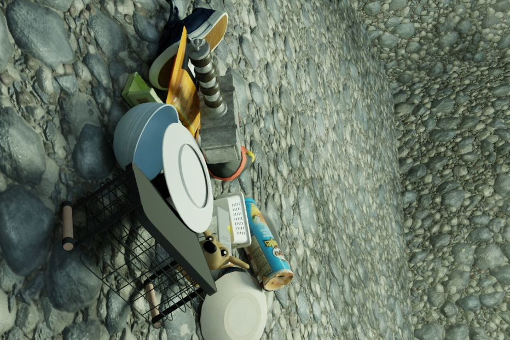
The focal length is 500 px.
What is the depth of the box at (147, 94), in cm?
101.6
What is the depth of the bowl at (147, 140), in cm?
91.7
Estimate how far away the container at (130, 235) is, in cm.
80.6
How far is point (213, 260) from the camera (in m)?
0.937
